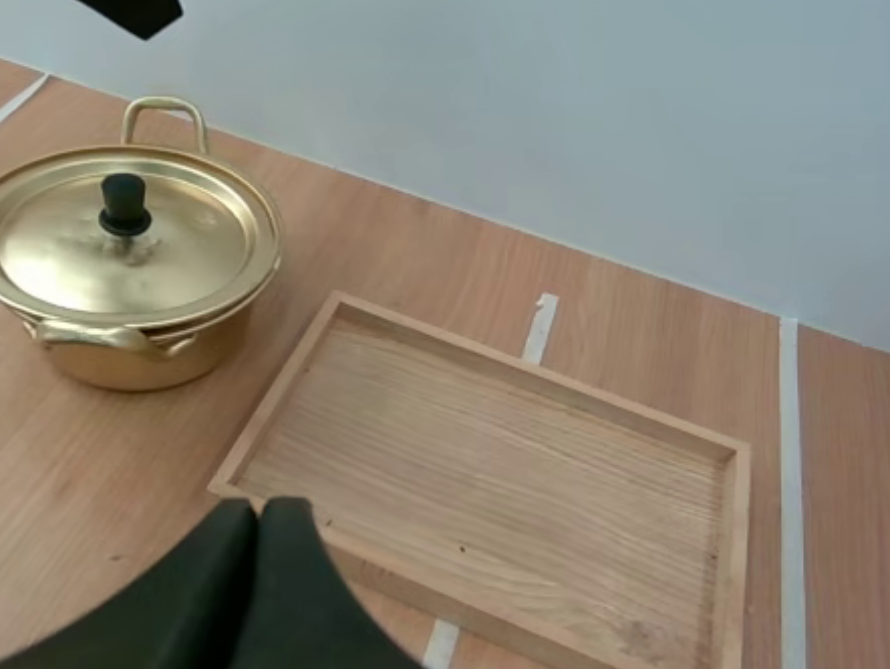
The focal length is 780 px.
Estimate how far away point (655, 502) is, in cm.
42.3
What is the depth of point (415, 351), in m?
0.479
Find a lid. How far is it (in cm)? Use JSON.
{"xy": [119, 240], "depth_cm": 41.9}
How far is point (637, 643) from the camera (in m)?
0.368
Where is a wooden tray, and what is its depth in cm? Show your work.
Pixel: (508, 476)
Edges: (267, 391), (744, 597)
Size in the image = √((744 - 267)² + (597 - 391)²) = 520 px
Physical size ≈ 26.0 cm
Distance from the camera = focal length · physical size / size in the image = 780 · 26.0 / 520 = 39.0 cm
